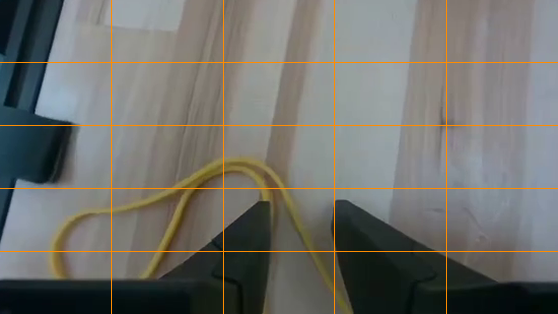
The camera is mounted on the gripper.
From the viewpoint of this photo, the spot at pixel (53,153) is 0.109m away.
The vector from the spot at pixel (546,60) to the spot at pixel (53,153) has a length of 0.157m.
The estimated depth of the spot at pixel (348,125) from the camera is 0.101m.
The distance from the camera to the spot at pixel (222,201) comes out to 0.103m.
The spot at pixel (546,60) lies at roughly 0.097m from the camera.
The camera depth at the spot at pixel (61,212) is 0.109m.
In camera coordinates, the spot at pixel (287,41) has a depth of 0.106m.
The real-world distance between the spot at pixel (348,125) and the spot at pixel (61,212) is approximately 0.100m.
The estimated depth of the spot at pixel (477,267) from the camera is 0.094m.
